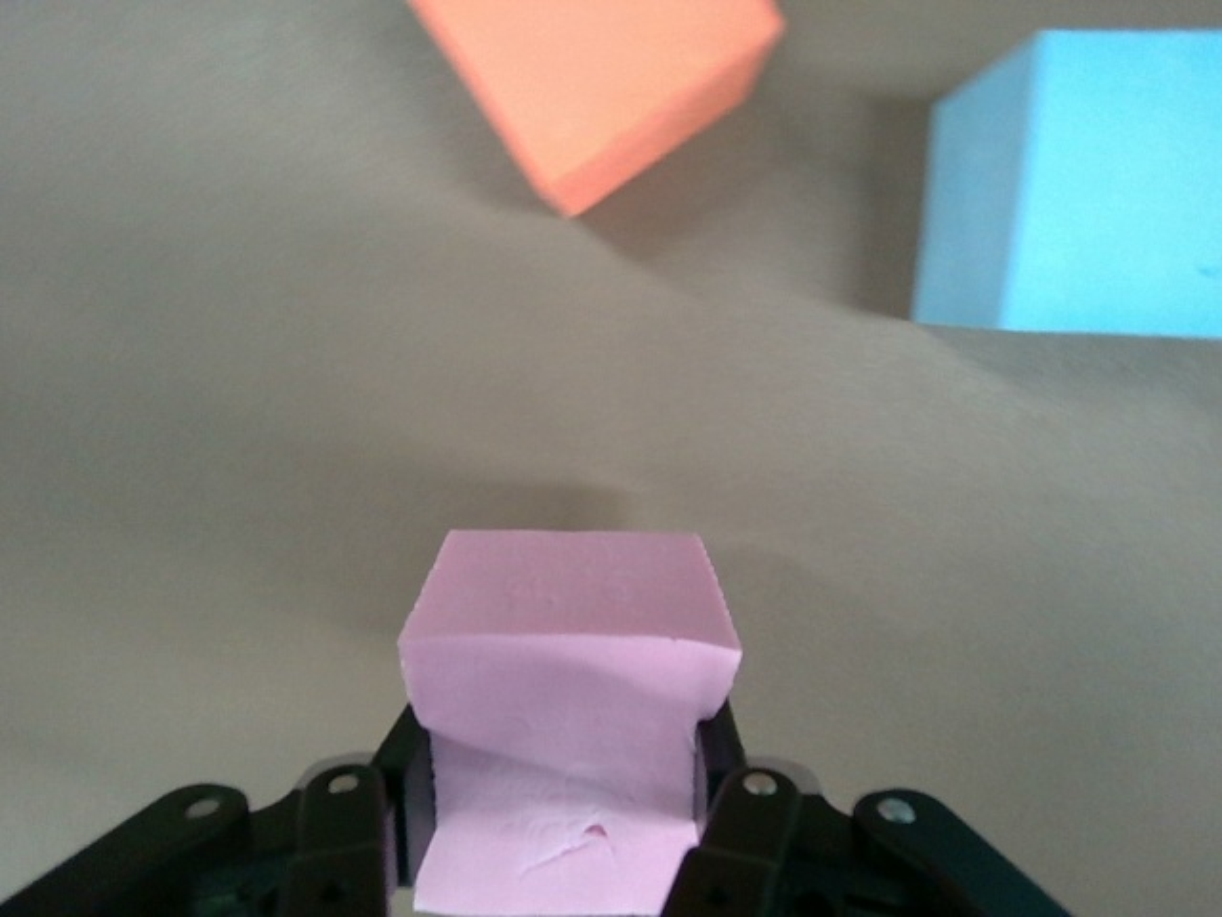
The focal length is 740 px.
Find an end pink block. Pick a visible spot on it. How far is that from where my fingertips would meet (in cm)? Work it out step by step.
Where the fingertips would meet: pixel (570, 746), depth ~ 16.4 cm
End pink block: pixel (566, 658), depth ~ 13.1 cm
Forward = object depth - fingertip depth = 13.1 - 16.4 = -3.3 cm
Right of the fingertips ~ 0.1 cm
Down from the fingertips ~ -2.8 cm
Total distance = sqrt(forward**2 + right**2 + down**2) = sqrt((-3.3)**2 + 0.1**2 + (-2.8)**2) = 4.3 cm
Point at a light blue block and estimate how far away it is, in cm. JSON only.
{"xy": [1075, 176], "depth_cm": 15.4}
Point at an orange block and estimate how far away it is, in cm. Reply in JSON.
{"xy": [592, 86], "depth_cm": 15.4}
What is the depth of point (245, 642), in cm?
25.1
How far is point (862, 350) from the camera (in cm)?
22.1
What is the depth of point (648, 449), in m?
0.230
